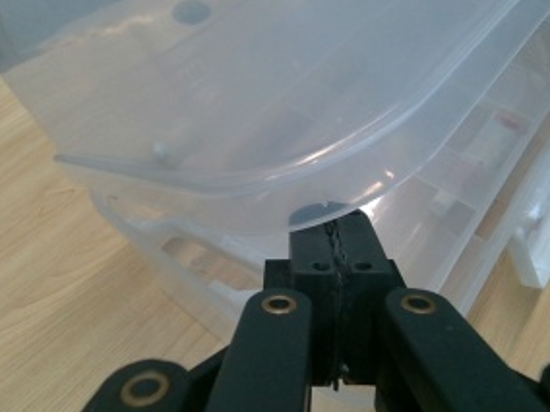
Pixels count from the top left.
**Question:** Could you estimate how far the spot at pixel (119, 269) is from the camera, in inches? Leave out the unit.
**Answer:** 11.6

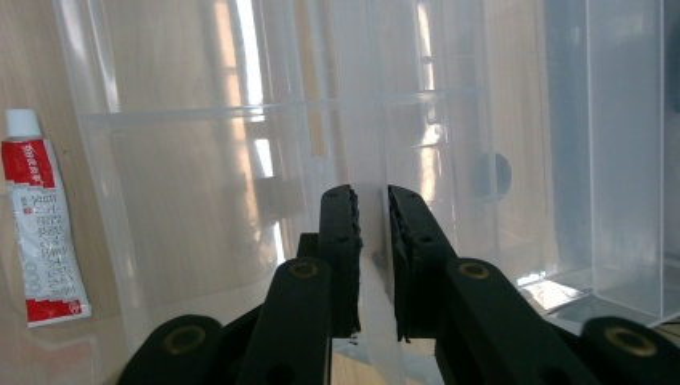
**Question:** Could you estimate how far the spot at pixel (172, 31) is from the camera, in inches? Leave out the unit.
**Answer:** 9.5

